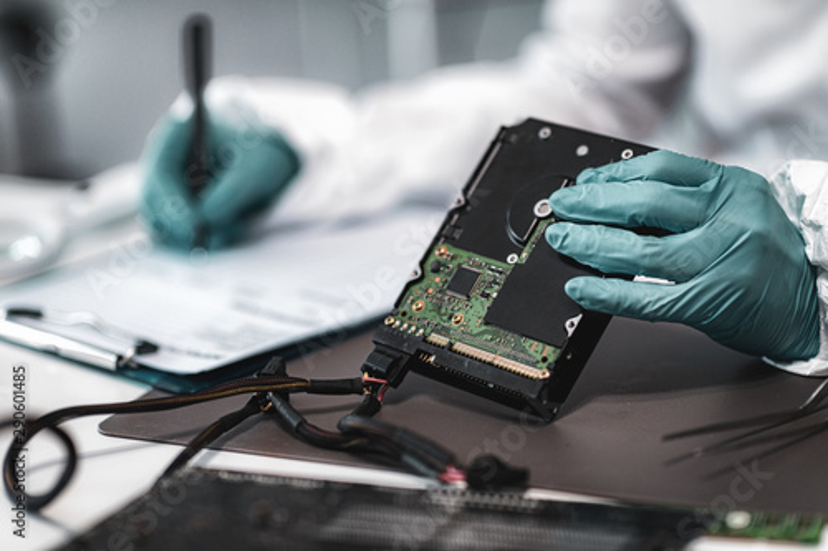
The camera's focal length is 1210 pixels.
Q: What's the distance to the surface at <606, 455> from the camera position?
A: About 52.8cm
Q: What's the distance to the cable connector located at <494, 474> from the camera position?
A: About 49.7cm
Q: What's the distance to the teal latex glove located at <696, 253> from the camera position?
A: About 57.0cm
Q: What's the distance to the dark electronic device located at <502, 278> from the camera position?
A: About 57.6cm
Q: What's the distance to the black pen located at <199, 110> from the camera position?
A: About 82.6cm
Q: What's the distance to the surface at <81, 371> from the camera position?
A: About 63.7cm
